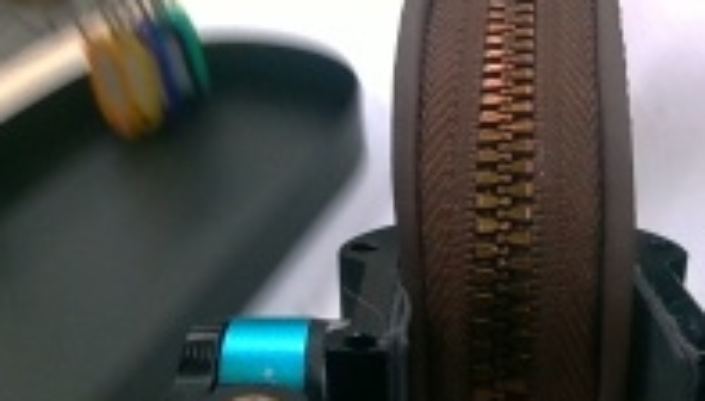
<question>So how far away from us is the brown zipped pouch at 506,245 in this picture? No need to be exact.</question>
<answer>That's 8 cm.</answer>
<question>Distance, point 148,119 to the brown zipped pouch at 506,245? No need to be exact.</question>
<answer>It's about 33 cm.</answer>
<question>Between point 574,84 and point 98,102, which is nearer the lens?</question>
<answer>That would be point 574,84.</answer>
